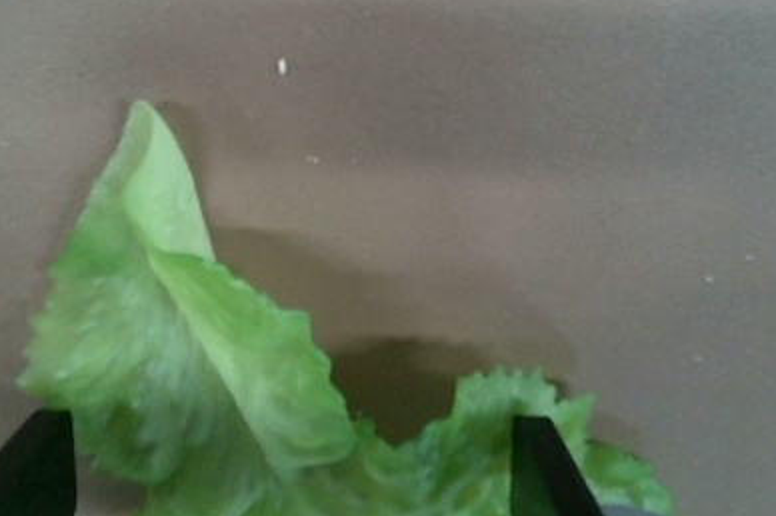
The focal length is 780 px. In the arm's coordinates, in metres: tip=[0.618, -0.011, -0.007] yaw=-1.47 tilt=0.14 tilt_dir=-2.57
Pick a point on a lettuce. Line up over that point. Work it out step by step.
Lettuce: pixel (245, 451)
Going straight down, the gripper lands at: (300, 435)
Offset right in the image ≈ -0.010 m
Offset up in the image ≈ 0.006 m (measured parallel to the ground, though from here the point appears below the landing spot)
Image right, in the arm's axes = (cos(yaw), sin(yaw)) = (cos(-1.47), sin(-1.47)) = (0.101, -0.995)
Image up, in the arm's axes = (-sin(yaw), cos(yaw)) = (0.995, 0.101)
Move = offset right × image right + offset up × image up = -0.010 × (0.101, -0.995) + 0.006 × (0.995, 0.101) = (0.005, 0.011) m
New position = tip + move = (0.618, -0.011) + (0.005, 0.011) = (0.623, 0.000) m
Length of the move = √(0.005² + 0.011²) = 0.012 m
Lined up before the move (within 0.02 m)? 0.012 < 0.02, so yes
